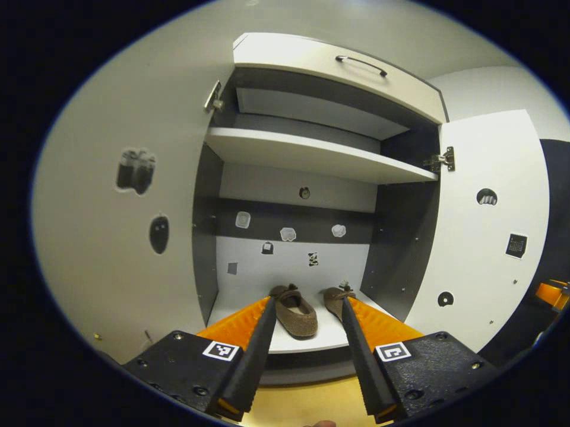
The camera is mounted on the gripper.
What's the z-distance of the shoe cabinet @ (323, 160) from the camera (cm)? It's 37.0cm away.
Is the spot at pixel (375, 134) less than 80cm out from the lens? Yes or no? yes
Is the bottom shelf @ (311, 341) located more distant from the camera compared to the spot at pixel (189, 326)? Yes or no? yes
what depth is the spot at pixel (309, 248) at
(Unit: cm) I'd say 56.0cm.
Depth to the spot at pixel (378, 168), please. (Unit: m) Maybe 0.358m.
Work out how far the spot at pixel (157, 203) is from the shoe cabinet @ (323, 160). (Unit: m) It comes to 0.320m.
